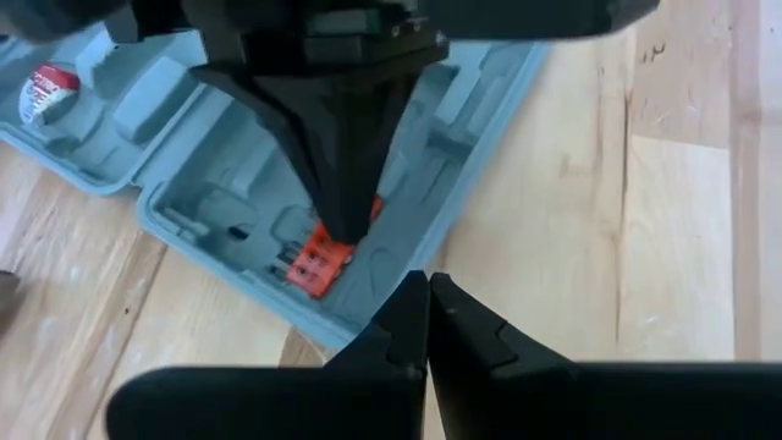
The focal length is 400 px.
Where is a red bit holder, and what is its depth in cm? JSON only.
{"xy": [321, 258], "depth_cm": 17.5}
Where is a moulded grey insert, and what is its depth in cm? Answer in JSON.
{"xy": [226, 209], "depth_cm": 19.0}
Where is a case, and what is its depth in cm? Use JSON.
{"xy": [153, 133], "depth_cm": 20.4}
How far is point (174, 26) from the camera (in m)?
0.152
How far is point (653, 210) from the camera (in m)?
0.179
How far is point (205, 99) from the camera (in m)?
0.200
